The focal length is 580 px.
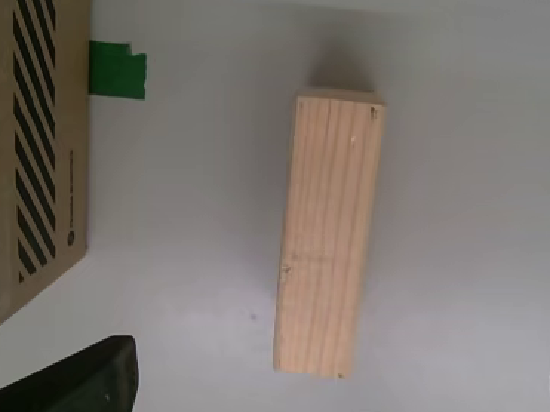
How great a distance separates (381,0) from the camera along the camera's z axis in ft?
0.913

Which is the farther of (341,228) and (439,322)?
(439,322)

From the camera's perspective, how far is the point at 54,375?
0.279 ft

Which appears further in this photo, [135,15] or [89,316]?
[89,316]

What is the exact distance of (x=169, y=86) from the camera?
0.300 metres

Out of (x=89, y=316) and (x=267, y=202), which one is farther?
(x=89, y=316)

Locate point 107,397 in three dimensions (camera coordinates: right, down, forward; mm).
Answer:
(-27, 31, 91)

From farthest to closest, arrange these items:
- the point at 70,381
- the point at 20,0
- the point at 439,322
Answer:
the point at 439,322
the point at 20,0
the point at 70,381

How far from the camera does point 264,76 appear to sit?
29.3cm

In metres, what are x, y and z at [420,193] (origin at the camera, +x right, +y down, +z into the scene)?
(0.076, -0.006, 0.299)

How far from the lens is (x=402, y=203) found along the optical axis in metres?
0.301

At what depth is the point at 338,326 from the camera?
25.4 cm

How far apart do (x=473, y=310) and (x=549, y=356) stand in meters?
0.052

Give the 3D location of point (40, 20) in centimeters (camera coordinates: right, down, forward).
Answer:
(-9.4, -7.5, 24.3)

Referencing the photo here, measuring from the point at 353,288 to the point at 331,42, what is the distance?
12.0 centimetres

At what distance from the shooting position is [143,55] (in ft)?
0.973

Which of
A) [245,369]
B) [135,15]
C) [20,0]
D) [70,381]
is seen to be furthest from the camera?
[245,369]

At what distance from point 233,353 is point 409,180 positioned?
0.142 metres

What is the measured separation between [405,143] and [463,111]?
0.032 metres

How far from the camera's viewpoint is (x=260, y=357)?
33.3 cm

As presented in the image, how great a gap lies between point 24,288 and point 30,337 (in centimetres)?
10.3

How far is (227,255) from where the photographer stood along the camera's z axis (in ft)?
1.048

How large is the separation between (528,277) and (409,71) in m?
0.127
